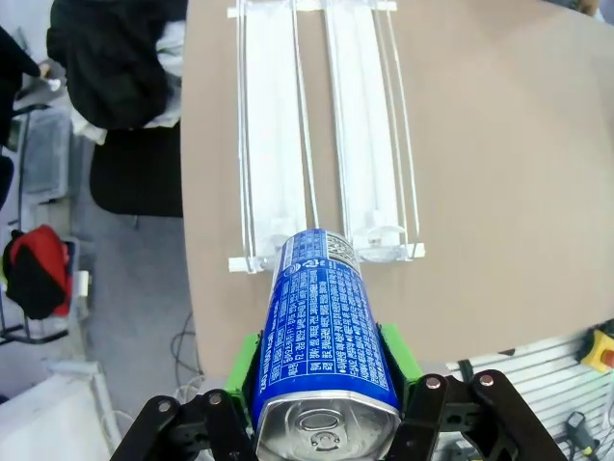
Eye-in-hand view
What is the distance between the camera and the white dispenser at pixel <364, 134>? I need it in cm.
43.3 centimetres

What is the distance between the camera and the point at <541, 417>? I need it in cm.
57.3 centimetres

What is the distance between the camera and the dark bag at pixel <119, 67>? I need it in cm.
70.4 centimetres

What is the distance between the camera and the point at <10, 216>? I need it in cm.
120.9 centimetres

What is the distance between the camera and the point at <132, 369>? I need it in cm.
134.0 centimetres

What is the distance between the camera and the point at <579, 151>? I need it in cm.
43.7 centimetres

